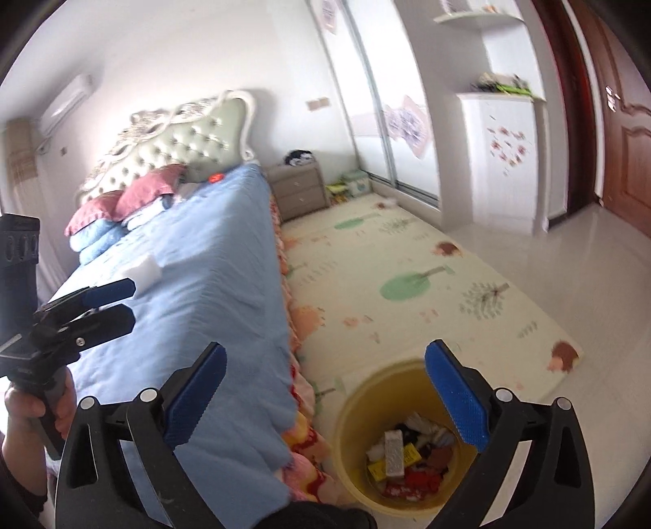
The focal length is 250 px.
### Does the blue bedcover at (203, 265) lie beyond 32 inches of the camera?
No

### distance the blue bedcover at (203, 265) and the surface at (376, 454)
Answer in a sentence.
The Euclidean distance from the blue bedcover at (203, 265) to the surface at (376, 454) measures 22.1 inches.

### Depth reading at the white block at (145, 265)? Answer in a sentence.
The scene depth at the white block at (145, 265) is 14.6 inches.

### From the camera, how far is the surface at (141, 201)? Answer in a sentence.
The scene depth at the surface at (141, 201) is 55.9 inches.

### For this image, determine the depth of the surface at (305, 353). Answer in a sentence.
The depth of the surface at (305, 353) is 33.2 inches.

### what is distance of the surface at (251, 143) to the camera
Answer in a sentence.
The depth of the surface at (251, 143) is 75.2 inches.

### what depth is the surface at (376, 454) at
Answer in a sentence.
The camera sees the surface at (376, 454) at a depth of 18.5 inches.

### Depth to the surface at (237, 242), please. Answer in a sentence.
From the lens, the surface at (237, 242) is about 22.6 inches away.

